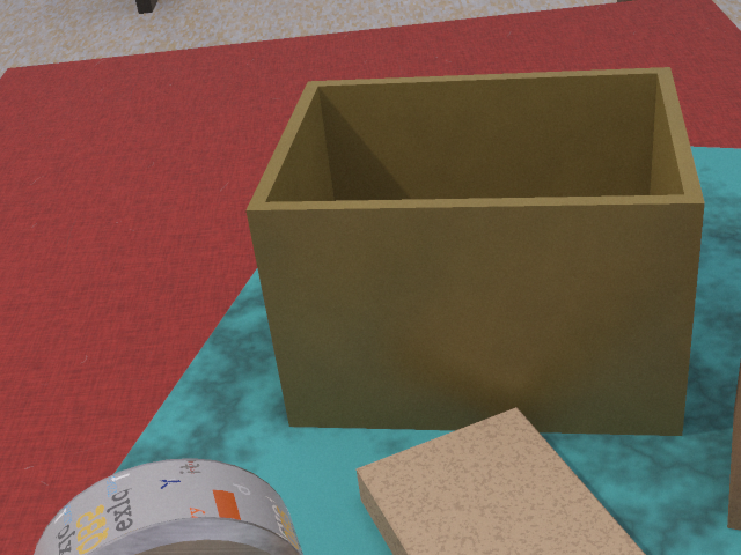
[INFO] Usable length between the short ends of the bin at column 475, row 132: 15.4cm
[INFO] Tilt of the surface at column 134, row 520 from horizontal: 2°
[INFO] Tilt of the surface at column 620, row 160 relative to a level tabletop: 90°
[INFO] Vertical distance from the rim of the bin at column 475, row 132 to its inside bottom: 10.4cm
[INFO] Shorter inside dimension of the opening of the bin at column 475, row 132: 10.8cm
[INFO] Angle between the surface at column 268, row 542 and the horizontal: 65°
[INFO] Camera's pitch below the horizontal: 34°
